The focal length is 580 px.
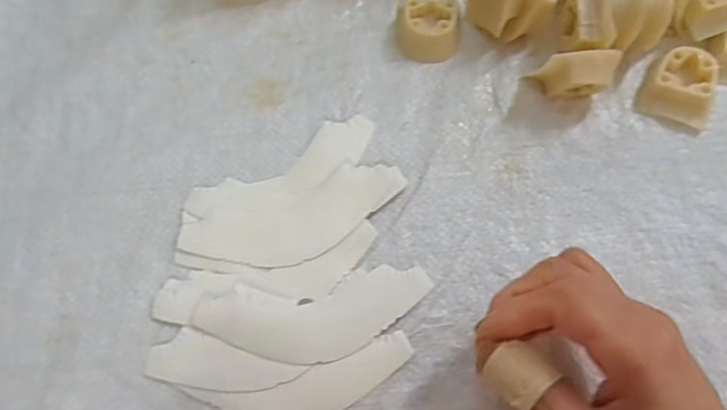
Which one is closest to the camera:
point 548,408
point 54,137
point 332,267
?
point 548,408

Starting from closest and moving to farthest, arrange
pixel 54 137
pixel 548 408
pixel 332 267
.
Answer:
1. pixel 548 408
2. pixel 332 267
3. pixel 54 137

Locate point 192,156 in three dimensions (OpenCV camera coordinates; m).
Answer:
(-0.098, -0.028, 0.330)

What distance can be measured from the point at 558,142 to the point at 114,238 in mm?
252

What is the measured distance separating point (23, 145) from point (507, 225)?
0.277 meters

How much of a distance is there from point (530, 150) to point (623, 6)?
0.088 metres

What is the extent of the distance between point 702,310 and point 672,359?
4.48 inches

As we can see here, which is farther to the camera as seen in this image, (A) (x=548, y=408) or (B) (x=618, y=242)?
(B) (x=618, y=242)

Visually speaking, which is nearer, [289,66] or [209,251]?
[209,251]

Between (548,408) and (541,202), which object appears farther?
(541,202)

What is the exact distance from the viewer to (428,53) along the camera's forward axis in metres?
0.344

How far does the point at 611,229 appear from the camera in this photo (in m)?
0.309

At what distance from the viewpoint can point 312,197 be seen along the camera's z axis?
31.4cm

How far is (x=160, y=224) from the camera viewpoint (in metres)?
0.314

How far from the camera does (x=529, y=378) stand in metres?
0.222

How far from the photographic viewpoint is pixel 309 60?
0.350 meters

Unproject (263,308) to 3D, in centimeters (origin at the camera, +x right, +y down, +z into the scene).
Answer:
(-5.0, 5.2, 29.1)

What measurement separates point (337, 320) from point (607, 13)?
0.216 m

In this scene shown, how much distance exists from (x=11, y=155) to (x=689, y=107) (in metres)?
0.382

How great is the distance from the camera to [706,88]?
31.7cm

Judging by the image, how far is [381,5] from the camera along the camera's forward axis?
1.201 ft

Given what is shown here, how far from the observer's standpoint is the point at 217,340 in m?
0.287

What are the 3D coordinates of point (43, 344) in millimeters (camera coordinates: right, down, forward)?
(-160, 69, 288)
